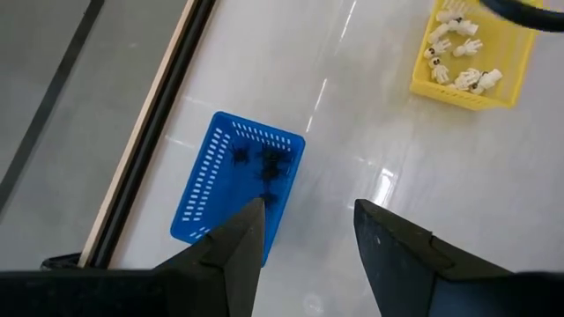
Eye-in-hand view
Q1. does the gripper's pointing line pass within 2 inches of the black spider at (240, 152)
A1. no

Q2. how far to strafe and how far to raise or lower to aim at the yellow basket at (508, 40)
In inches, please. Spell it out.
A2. right by eleven inches, then up by three inches

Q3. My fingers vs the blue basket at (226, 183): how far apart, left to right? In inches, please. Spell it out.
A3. left by three inches

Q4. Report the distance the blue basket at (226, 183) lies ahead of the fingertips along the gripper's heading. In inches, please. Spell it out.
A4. ten inches

